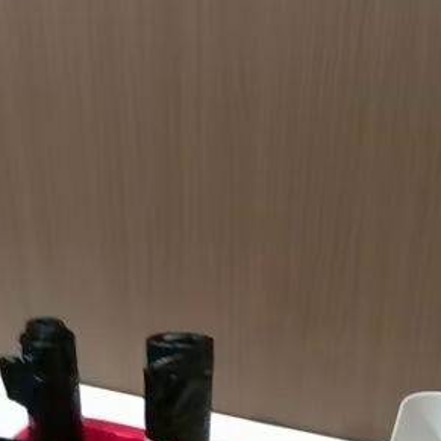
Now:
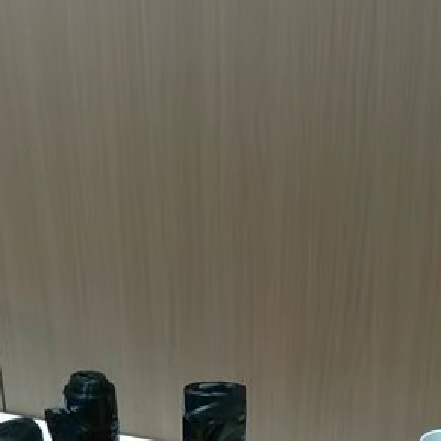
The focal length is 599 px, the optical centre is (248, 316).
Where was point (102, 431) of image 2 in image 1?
[59, 381]
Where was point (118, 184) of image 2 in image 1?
[93, 120]
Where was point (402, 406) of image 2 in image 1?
[389, 367]
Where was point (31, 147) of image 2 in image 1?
[0, 78]
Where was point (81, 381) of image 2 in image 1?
[38, 328]
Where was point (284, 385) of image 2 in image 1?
[265, 341]
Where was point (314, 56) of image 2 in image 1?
out of view
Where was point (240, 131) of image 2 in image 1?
[223, 62]
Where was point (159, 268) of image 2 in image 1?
[136, 213]
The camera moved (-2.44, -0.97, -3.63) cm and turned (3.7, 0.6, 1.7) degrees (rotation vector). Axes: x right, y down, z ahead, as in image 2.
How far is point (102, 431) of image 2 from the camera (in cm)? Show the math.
Match in image 1: (59, 381)
Lens distortion: small
Without the rotation = (59, 381) rotated by (-3.7, -0.6, -1.7) degrees = (53, 427)
Parallax in x = 53 − 102 = -49 px
Pixels from centre = 53 − 248 = -195 px
Depth = (focal length × move right − pixels from centre × move ahead) / parallax = (599 × (-2.44) − (-195) × (-3.63)) / (-49) = (-1461.56 − 707.85) / (-49) = -2169.41 / (-49) = 44.3 cm
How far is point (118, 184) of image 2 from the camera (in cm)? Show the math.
Match in image 1: (93, 120)
Lens distortion: small
Without the rotation = (93, 120) rotated by (-3.7, -0.6, -1.7) degrees = (84, 166)
Parallax in x = 84 − 118 = -34 px
Pixels from centre = 84 − 248 = -164 px
Depth = (focal length × move right − pixels from centre × move ahead) / parallax = (599 × (-2.44) − (-164) × (-3.63)) / (-34) = (-1461.56 − 595.32) / (-34) = -2056.88 / (-34) = 60.5 cm
